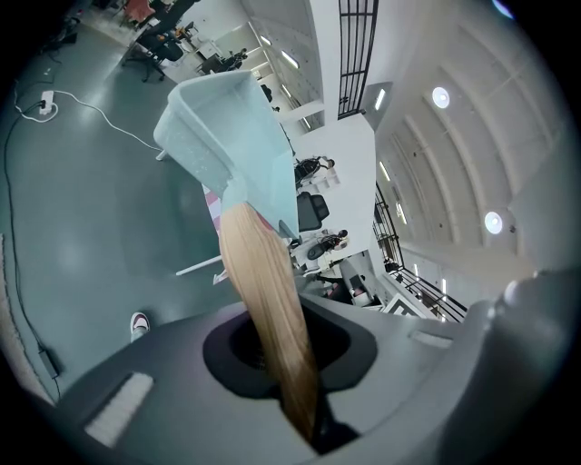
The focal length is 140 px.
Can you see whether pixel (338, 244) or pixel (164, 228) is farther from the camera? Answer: Pixel (338, 244)
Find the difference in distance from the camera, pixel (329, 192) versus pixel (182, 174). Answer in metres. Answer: 2.64m
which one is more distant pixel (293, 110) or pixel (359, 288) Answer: Pixel (293, 110)
